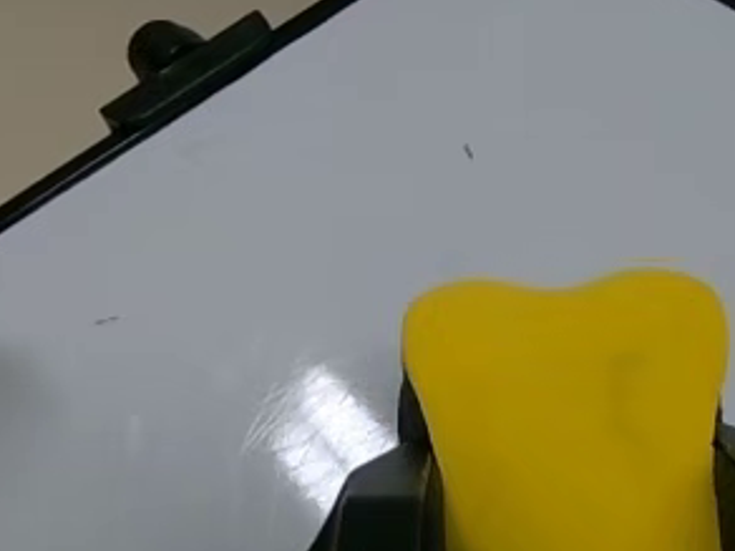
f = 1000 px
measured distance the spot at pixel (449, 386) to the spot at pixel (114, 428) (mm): 51
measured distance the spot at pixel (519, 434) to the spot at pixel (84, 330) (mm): 68
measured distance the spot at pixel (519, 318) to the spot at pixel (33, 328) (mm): 70
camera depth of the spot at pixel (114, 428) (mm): 128
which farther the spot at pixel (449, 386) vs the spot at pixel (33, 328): spot at pixel (33, 328)
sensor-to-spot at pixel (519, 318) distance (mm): 102
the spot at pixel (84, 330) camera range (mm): 137
